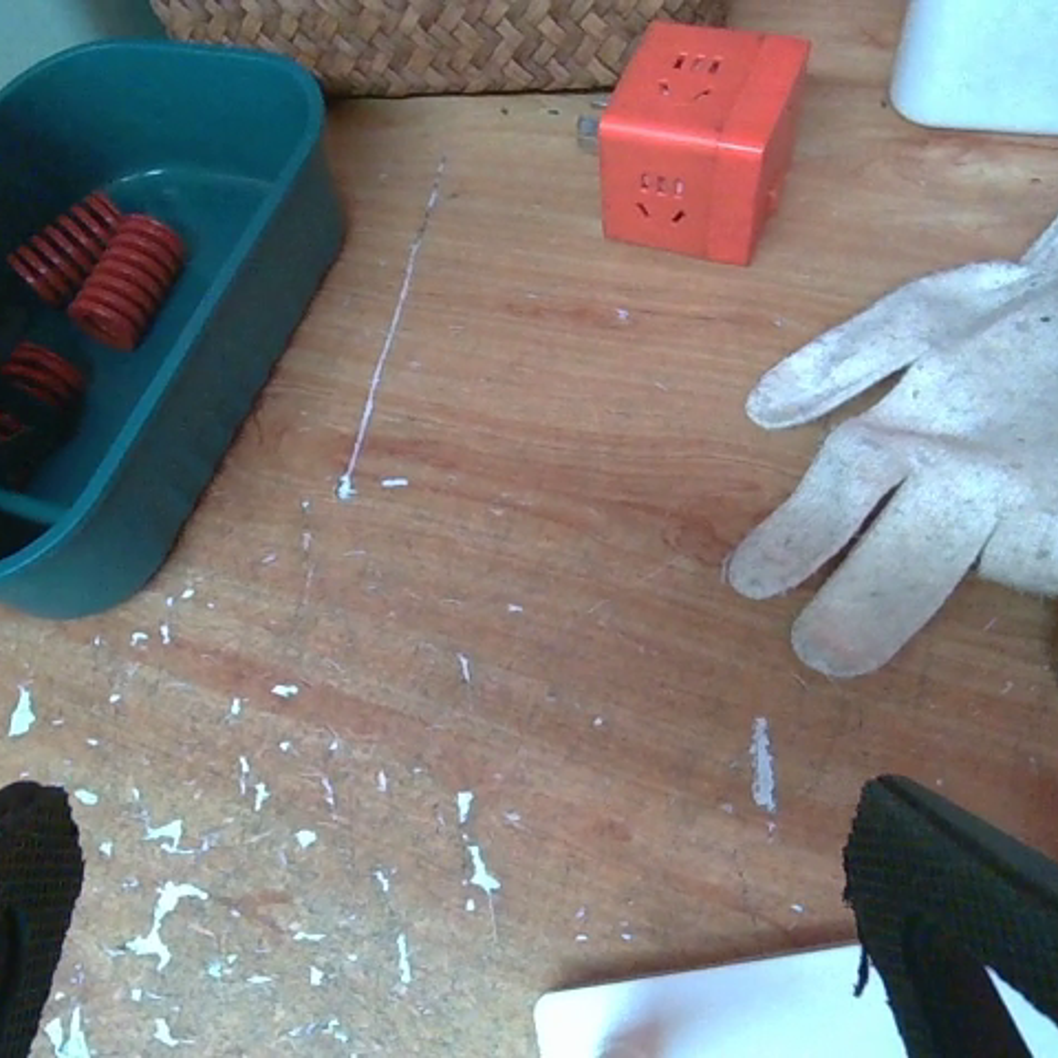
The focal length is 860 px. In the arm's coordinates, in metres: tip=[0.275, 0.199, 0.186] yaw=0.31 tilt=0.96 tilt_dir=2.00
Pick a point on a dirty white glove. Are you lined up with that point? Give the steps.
Dirty white glove: at (1017, 441)
Spot straight below the gripper: (568, 915)
Gap right in the image ≈ 0.145 m
Gap up in the image ≈ 0.127 m
Image right, in the arm's axes = (cos(yaw), sin(yaw)) = (cos(0.31), sin(0.31)) = (0.952, 0.305)
Image up, in the arm's axes = (-sin(yaw), cos(yaw)) = (-0.305, 0.952)
Move = gap right * image right + gap up * image up = 0.145 * (0.952, 0.305) + 0.127 * (-0.305, 0.952) = (0.099, 0.165) m
Goal = tip + move = (0.275, 0.199) + (0.099, 0.165) = (0.374, 0.364) m
Length of the move = sqrt(0.099^2 + 0.165^2) = 0.192 m
Lined up (within 0.02 m)? 0.192 >= 0.02, so no
